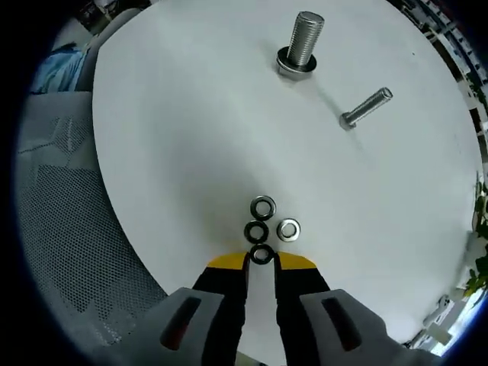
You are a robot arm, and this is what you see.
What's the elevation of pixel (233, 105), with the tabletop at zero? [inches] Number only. 0.0
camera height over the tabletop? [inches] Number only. 4.9
